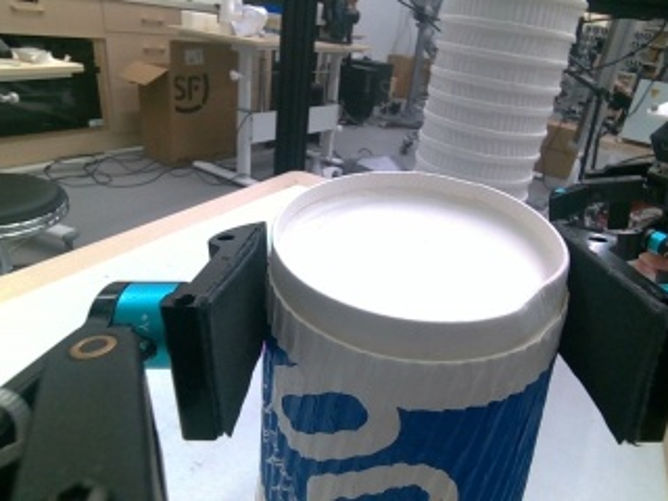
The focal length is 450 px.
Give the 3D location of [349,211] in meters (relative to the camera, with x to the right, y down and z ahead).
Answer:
(0.004, -0.010, 0.114)

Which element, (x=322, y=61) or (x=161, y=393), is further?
(x=322, y=61)

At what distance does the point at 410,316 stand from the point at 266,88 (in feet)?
8.385

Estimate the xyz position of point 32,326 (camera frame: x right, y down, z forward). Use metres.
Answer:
(-0.236, 0.060, 0.371)

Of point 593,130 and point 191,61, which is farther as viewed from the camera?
point 191,61

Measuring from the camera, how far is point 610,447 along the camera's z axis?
0.308 metres

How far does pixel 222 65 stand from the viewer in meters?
2.508

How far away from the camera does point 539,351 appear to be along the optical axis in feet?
0.263

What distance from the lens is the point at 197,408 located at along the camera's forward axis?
0.077m

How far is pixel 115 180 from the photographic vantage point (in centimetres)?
230.9

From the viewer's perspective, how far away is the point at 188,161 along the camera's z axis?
2603mm

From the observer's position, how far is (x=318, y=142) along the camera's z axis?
313.1 centimetres

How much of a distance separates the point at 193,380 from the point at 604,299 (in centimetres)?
7.4

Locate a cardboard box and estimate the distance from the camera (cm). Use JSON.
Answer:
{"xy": [188, 103], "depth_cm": 247.2}

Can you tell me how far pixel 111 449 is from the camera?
0.169 ft

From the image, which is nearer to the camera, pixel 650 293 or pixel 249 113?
pixel 650 293

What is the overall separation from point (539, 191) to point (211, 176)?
2.149 meters

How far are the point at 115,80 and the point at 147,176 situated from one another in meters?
0.638
